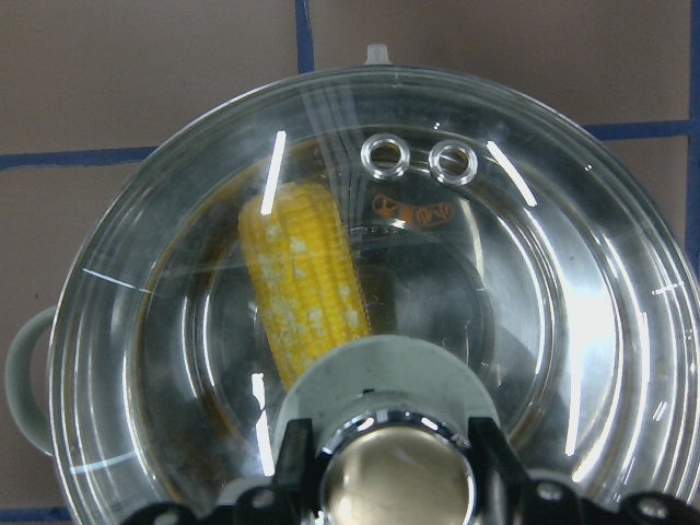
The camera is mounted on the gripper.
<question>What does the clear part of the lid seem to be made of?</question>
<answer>Clear glass</answer>
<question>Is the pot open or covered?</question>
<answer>Covered</answer>
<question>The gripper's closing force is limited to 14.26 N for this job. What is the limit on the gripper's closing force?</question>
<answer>14.26 N</answer>
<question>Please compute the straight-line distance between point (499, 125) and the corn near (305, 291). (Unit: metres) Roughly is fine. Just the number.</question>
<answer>0.11</answer>
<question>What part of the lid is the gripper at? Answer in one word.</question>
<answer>Knob</answer>
